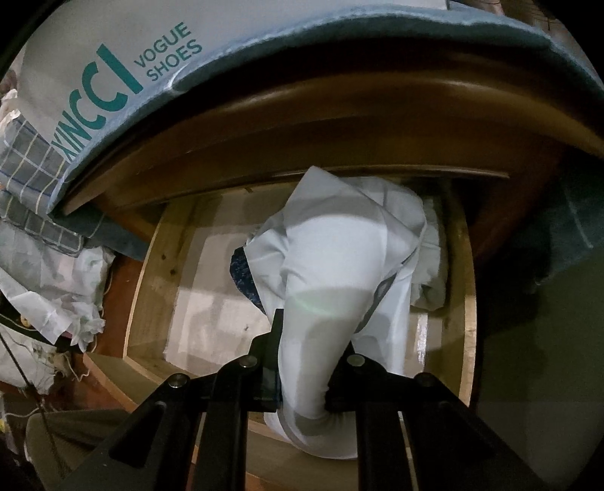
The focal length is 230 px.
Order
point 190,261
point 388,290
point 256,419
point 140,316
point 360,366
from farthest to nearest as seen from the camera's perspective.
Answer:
point 190,261
point 140,316
point 256,419
point 388,290
point 360,366

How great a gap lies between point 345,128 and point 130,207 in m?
0.24

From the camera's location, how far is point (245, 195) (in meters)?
0.34

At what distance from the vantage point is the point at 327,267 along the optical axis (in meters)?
0.07

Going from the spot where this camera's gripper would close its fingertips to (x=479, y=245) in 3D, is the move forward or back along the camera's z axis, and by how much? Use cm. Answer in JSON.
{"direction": "forward", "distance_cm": 3.1}

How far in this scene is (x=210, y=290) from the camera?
0.29 m

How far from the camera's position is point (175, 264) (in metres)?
0.31

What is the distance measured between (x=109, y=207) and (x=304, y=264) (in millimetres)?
274

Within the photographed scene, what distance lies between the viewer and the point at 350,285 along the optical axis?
7.2 cm

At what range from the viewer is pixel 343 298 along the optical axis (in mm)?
71

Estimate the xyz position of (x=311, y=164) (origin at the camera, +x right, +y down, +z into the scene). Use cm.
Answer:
(0.6, -5.0, 11.9)

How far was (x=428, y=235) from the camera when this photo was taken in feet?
0.60

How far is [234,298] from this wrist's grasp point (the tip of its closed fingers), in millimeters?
169

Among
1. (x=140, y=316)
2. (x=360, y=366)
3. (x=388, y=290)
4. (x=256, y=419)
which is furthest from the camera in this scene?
(x=140, y=316)

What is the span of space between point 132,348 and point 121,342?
2.262 ft

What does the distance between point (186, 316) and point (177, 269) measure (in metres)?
0.07

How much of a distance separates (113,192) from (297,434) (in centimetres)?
25.3

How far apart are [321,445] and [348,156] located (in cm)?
13.4

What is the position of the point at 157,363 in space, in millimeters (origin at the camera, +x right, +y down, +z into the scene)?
(-191, 141, 244)

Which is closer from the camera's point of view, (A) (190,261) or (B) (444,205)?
(B) (444,205)

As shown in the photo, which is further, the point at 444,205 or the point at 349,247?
the point at 444,205

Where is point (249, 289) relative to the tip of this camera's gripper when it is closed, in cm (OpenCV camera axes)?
(-5.4, -0.3, 10.6)

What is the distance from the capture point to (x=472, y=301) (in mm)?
132

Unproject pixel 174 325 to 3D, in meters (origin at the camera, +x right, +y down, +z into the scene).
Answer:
(-0.181, 0.099, 0.289)

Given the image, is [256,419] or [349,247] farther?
[256,419]

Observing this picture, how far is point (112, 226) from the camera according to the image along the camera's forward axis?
254 mm

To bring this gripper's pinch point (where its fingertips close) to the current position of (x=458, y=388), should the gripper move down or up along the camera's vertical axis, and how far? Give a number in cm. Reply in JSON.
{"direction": "down", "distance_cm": 5.5}
